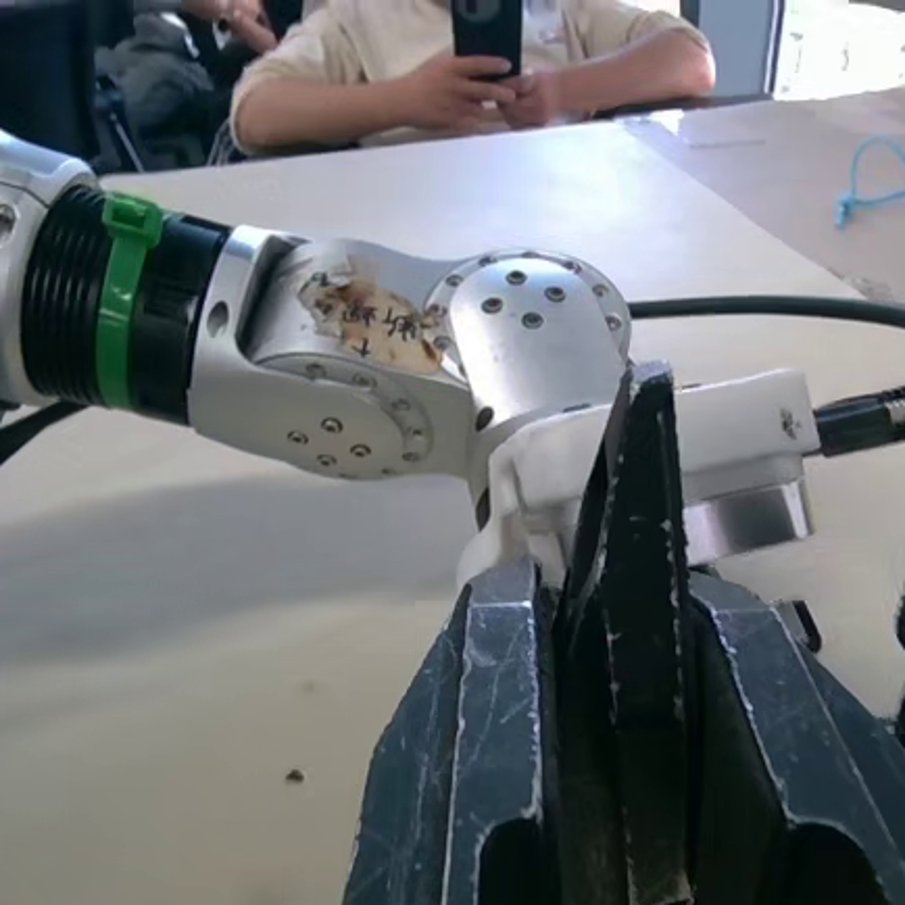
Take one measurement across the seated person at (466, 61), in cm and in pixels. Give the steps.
Real size ≈ 61.2 cm
Edge pixels: (240, 81), (703, 41)
Size in the image = √((703 - 240)² + (81 - 41)²) = 465 px
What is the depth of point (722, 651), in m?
0.072
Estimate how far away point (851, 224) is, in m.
0.453
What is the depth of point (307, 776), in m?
0.198
